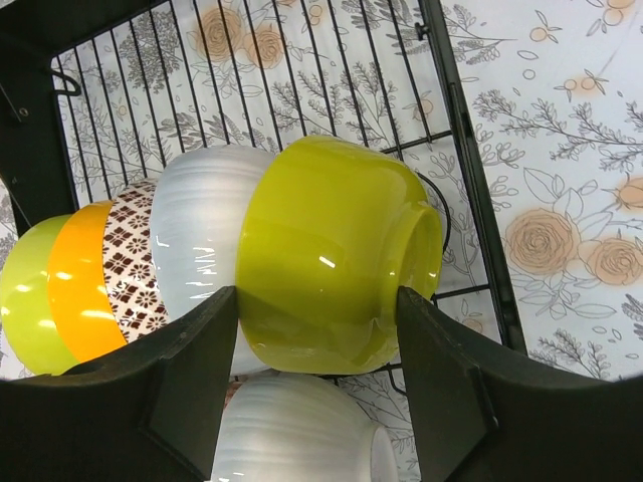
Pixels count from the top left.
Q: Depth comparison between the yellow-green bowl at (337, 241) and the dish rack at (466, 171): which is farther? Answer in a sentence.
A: Looking at the yellow-green bowl at (337, 241) and the dish rack at (466, 171), the one further back is the dish rack.
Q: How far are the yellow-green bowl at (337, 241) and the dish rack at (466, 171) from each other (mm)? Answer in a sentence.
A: Between the yellow-green bowl at (337, 241) and the dish rack at (466, 171), the distance is 83 mm.
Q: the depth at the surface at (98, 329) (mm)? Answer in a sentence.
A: The surface at (98, 329) appears at a camera distance of 189 mm.
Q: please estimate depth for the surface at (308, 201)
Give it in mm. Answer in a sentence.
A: From the viewpoint of this photo, the surface at (308, 201) is 141 mm away.
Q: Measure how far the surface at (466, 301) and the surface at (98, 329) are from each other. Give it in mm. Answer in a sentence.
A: A straight line from the surface at (466, 301) to the surface at (98, 329) would be 205 mm long.
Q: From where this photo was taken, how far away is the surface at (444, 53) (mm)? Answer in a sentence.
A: The range from the camera to the surface at (444, 53) is 175 mm.
